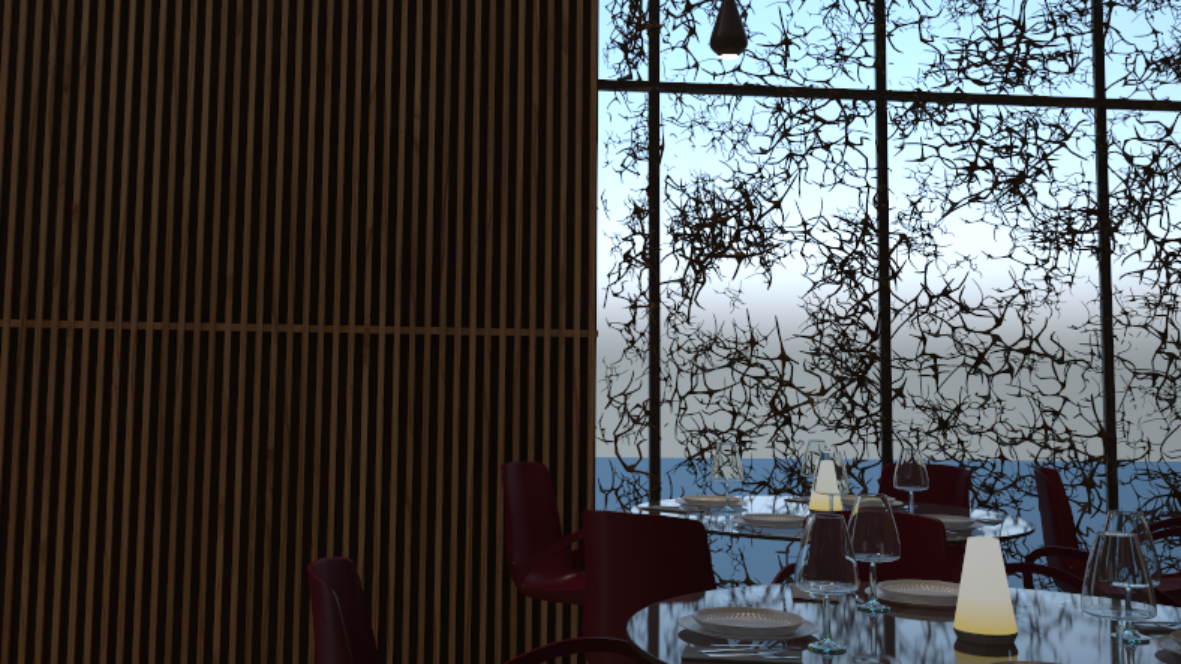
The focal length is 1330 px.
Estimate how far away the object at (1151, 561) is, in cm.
315.7
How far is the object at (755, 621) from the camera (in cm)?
316.8
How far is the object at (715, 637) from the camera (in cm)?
316.7
